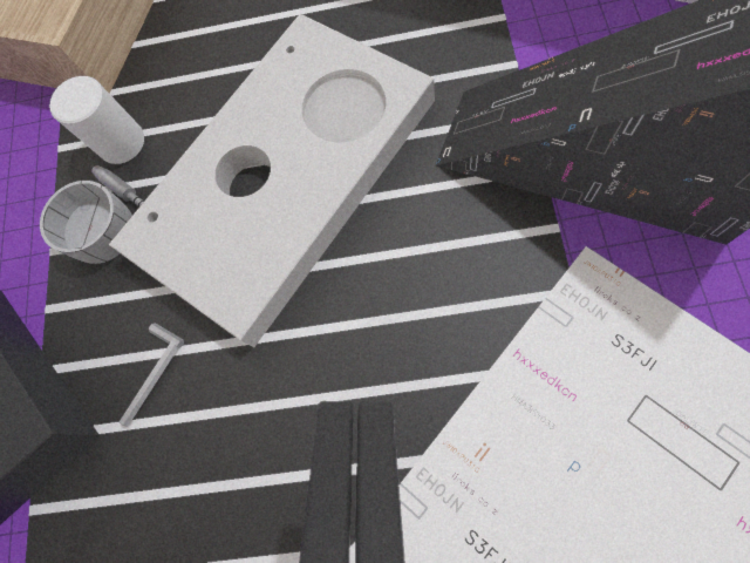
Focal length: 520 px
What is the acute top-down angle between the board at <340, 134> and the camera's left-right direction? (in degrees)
55

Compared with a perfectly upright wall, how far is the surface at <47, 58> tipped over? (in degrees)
0

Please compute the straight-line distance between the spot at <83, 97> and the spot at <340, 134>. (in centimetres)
12

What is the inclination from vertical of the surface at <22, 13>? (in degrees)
90

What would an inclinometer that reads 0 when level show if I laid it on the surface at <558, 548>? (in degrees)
0

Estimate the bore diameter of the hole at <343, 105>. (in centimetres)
4

